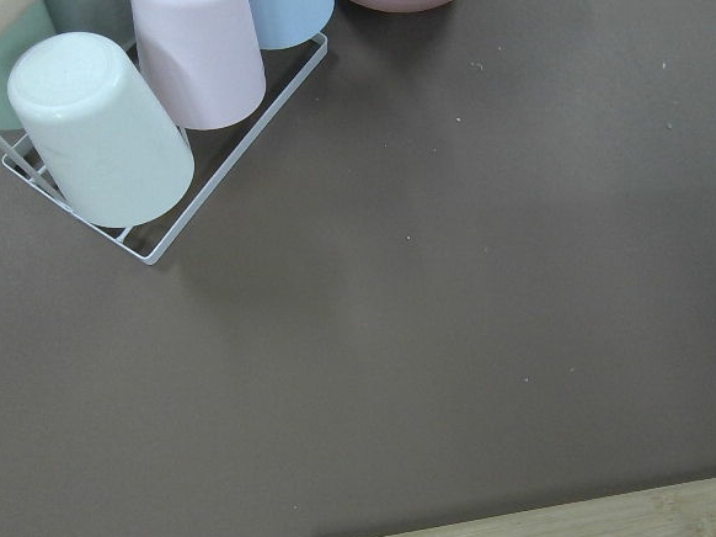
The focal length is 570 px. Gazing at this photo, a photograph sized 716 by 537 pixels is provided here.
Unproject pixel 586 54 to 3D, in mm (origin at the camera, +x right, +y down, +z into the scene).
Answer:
(198, -185, 493)

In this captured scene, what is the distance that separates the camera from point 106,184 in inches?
11.80

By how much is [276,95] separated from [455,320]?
0.226 metres

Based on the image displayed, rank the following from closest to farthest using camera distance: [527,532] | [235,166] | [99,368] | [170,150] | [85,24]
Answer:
[170,150] < [85,24] < [527,532] < [99,368] < [235,166]

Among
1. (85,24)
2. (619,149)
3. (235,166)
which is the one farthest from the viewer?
(619,149)

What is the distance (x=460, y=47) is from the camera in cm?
48.6

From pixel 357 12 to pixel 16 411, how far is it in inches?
15.69

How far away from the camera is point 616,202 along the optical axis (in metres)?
0.455

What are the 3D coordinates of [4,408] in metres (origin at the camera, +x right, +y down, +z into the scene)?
(-0.232, 0.092, 0.379)

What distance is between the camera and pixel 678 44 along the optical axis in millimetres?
504

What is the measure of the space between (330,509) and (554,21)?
17.28 inches

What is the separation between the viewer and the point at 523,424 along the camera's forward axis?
0.400 m

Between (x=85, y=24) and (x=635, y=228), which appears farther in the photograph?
(x=635, y=228)

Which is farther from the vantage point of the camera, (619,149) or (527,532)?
(619,149)

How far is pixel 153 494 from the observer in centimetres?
37.1

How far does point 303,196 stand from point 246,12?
5.81 inches

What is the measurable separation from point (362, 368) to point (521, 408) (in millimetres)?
116

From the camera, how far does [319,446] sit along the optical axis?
38.6cm

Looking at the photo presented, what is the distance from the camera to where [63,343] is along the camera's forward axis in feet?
1.290

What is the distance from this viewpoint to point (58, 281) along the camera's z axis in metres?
0.405

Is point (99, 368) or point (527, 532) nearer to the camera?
point (527, 532)

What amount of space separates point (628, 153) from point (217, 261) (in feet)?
1.119

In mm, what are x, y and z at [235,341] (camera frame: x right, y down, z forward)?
(-85, 51, 402)
